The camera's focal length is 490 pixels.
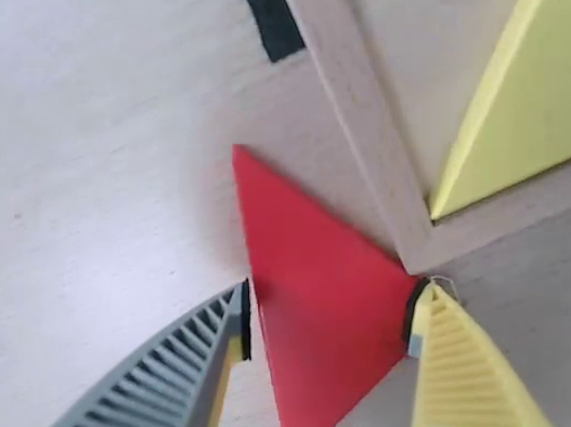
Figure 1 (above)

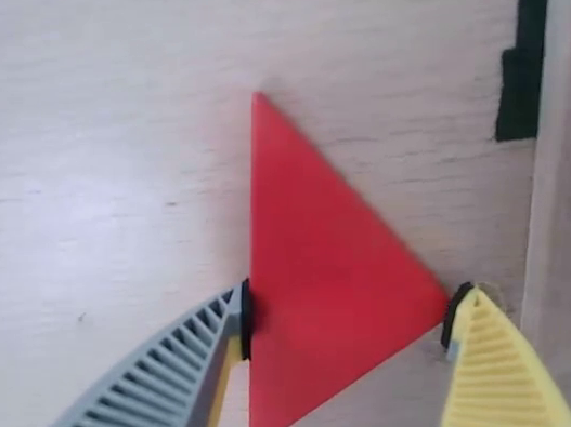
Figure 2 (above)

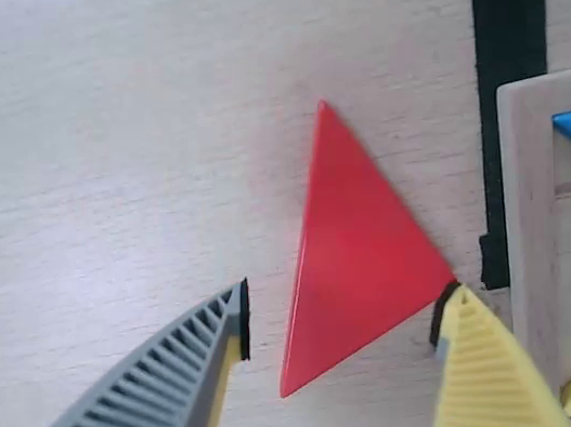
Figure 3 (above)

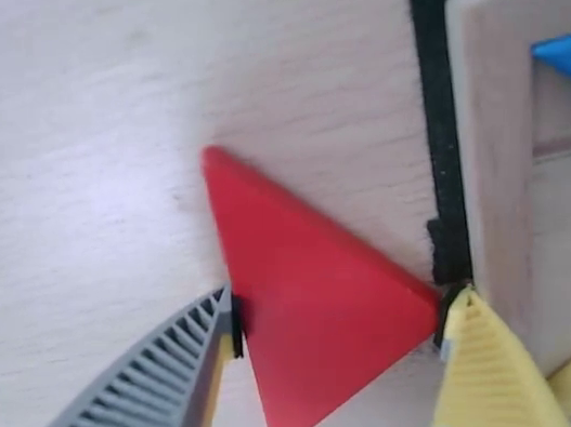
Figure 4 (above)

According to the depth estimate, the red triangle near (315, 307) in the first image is 125 mm from the camera.
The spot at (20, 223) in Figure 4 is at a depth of 105 mm.
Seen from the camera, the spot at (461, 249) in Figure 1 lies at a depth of 124 mm.
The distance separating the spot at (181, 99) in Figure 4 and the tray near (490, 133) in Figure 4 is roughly 57 mm.
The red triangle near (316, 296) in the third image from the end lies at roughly 121 mm from the camera.
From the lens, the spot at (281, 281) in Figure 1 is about 122 mm away.
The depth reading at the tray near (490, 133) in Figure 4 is 91 mm.
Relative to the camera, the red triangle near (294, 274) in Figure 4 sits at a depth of 111 mm.
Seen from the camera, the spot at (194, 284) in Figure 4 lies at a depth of 113 mm.
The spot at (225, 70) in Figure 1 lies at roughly 110 mm from the camera.
